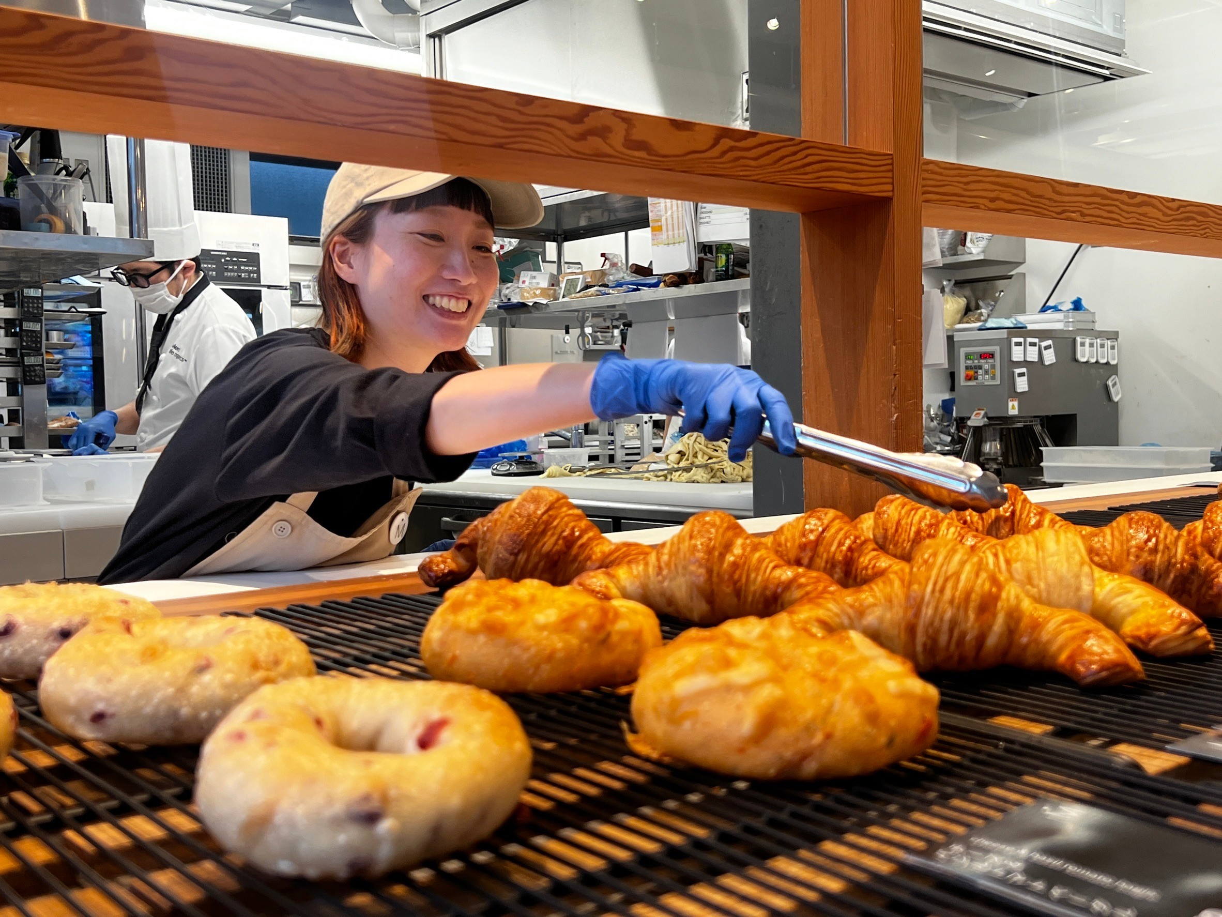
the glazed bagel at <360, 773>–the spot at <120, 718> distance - 0.14 m
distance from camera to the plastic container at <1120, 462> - 2.62 m
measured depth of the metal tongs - 0.88 m
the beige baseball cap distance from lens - 1.42 m
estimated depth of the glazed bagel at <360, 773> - 0.60 m
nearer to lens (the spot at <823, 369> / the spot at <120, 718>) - The spot at <120, 718>
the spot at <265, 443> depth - 1.19 m
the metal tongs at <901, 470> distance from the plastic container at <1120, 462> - 1.86 m
